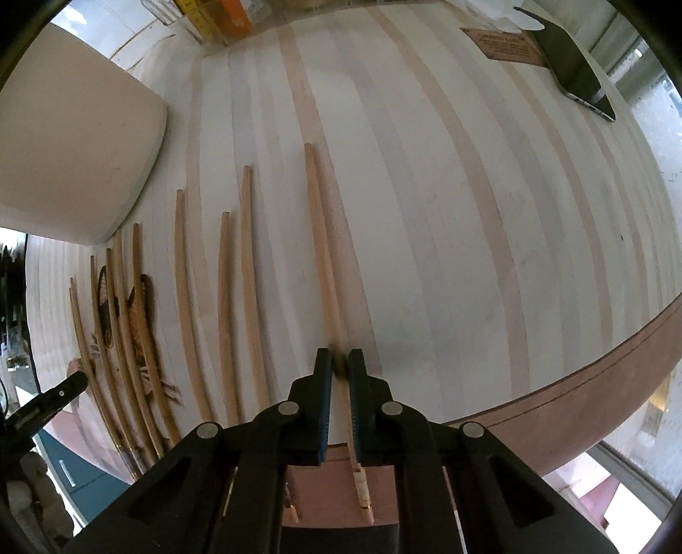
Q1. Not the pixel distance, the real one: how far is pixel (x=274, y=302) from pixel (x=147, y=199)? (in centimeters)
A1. 13.6

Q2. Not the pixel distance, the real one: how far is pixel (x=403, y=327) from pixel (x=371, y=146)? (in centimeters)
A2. 9.7

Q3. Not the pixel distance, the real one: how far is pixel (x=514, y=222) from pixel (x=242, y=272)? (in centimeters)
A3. 14.9

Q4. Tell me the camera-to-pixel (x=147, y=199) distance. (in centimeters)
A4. 15.0

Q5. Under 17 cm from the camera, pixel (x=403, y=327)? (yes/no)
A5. Yes

